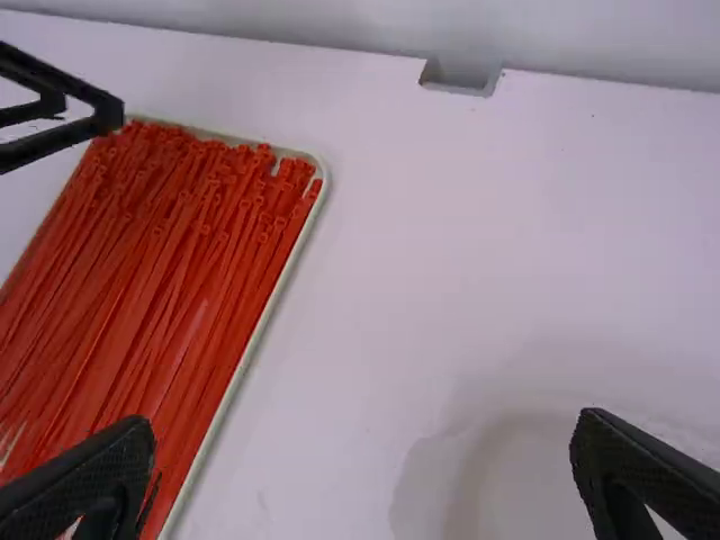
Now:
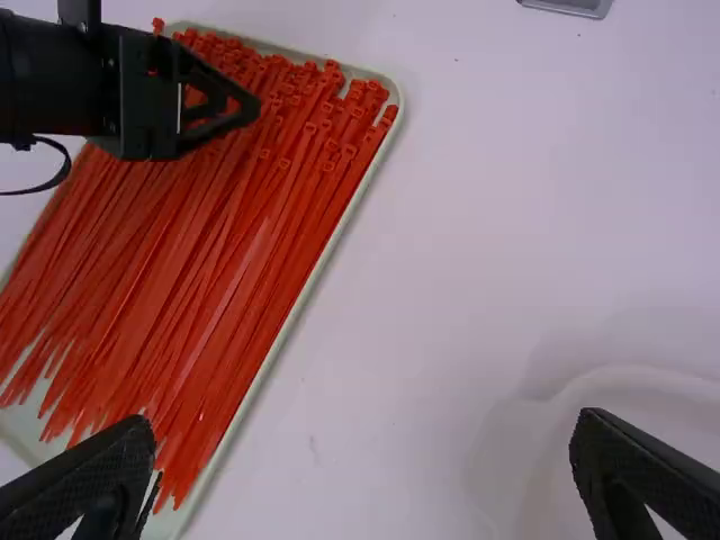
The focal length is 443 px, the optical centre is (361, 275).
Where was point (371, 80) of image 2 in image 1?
[298, 158]
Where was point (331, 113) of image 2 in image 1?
[263, 189]
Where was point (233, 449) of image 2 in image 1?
[187, 508]
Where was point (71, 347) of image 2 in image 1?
[26, 424]
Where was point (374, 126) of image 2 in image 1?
[302, 199]
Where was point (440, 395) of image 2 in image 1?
[373, 436]
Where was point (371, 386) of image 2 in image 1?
[312, 433]
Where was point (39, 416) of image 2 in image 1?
out of view
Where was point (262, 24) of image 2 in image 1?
[201, 112]
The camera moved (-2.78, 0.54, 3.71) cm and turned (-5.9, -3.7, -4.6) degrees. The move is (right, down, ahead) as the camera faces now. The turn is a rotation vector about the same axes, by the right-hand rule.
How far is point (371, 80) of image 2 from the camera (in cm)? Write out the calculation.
Match in image 1: (298, 158)
Lens distortion: small
With the camera's turn undone = (298, 158) rotated by (5.9, 3.7, 4.6) degrees = (337, 105)
Disparity in x = 337 − 371 = -34 px
Pixels from centre = 337 − 361 = -24 px
Depth = (focal length × move right − pixels from centre × move ahead) / disparity = (443 × (-2.78) − (-24) × 3.71) / (-34) = (-1231.54 − (-89.04)) / (-34) = -1142.5 / (-34) = 33.6 cm
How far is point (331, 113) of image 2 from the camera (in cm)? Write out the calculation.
Match in image 1: (263, 189)
Lens distortion: small
With the camera's turn undone = (263, 189) rotated by (5.9, 3.7, 4.6) degrees = (300, 135)
Disparity in x = 300 − 331 = -31 px
Pixels from centre = 300 − 361 = -61 px
Depth = (focal length × move right − pixels from centre × move ahead) / disparity = (443 × (-2.78) − (-61) × 3.71) / (-31) = (-1231.54 − (-226.31)) / (-31) = -1005.23 / (-31) = 32.4 cm
